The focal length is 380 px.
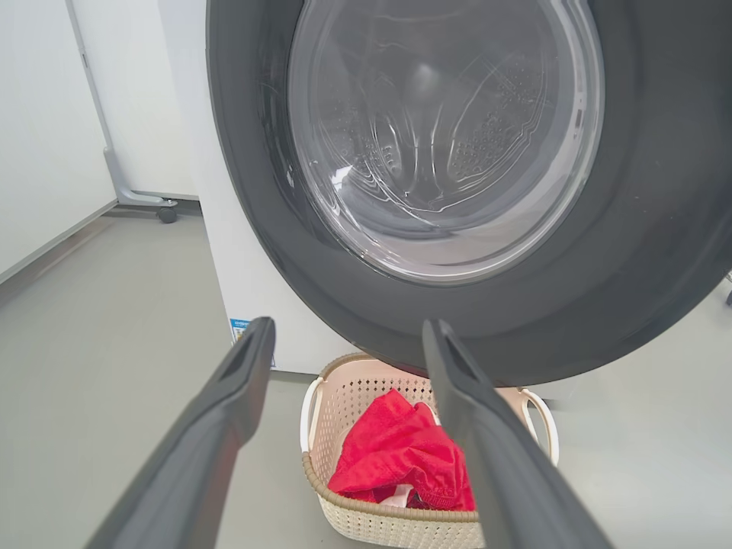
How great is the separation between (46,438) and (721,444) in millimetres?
1037

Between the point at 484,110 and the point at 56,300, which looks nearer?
the point at 484,110

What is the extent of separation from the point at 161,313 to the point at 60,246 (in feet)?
1.60

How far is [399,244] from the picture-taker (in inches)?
19.46

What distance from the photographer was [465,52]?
395mm

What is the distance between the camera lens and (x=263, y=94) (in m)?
0.40

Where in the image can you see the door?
(668, 190)

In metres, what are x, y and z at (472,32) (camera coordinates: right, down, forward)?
(0.110, -0.250, 0.380)

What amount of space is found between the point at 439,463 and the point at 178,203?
112.0 centimetres

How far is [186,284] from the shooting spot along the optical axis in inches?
34.21

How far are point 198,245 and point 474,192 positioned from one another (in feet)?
2.68

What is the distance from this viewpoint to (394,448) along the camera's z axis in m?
0.42

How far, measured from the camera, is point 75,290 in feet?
2.75

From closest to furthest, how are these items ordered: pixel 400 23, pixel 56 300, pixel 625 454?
pixel 400 23, pixel 625 454, pixel 56 300

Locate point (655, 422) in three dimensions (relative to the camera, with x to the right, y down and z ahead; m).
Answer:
(0.477, 0.243, 0.620)

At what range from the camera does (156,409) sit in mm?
587

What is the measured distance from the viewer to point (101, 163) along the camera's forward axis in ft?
3.43

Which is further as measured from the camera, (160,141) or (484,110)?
(160,141)
